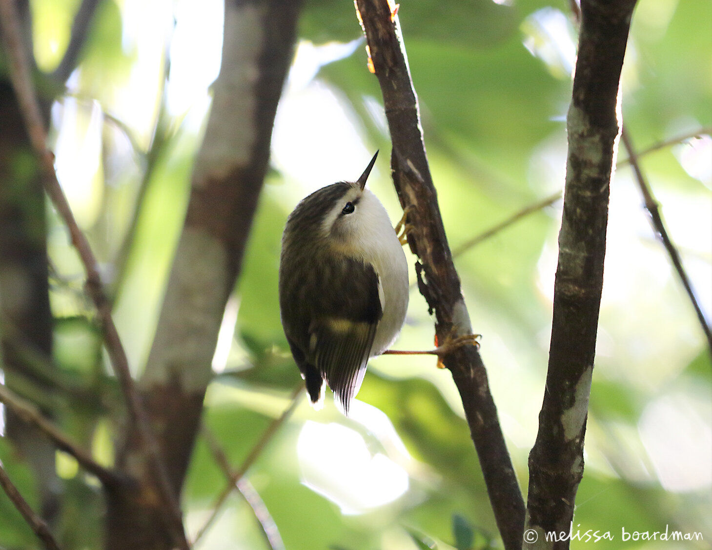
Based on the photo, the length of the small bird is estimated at 8.0 centimeters.
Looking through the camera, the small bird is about 31.0 centimeters away.
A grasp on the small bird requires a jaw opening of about 4.0 centimeters.
